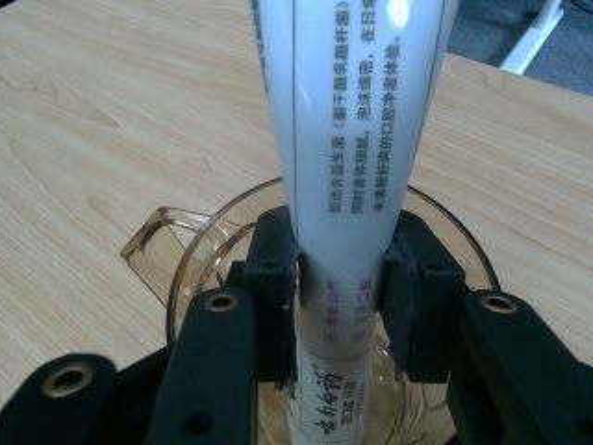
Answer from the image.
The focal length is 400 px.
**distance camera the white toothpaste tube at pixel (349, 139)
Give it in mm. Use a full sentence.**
The estimated depth of the white toothpaste tube at pixel (349, 139) from the camera is 69 mm.

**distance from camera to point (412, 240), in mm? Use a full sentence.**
The depth of point (412, 240) is 86 mm.

